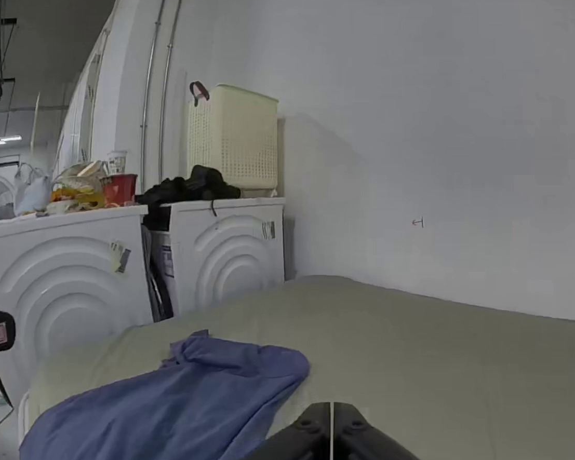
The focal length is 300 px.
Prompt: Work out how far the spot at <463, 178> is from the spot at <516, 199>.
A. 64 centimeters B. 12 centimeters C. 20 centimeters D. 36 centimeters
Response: C. 20 centimeters

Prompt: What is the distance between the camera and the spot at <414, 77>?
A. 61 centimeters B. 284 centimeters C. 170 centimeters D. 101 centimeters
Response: D. 101 centimeters

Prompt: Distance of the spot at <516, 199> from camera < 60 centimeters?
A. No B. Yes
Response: A. No

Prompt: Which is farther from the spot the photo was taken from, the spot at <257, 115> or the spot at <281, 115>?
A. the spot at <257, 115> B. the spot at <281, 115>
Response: B. the spot at <281, 115>

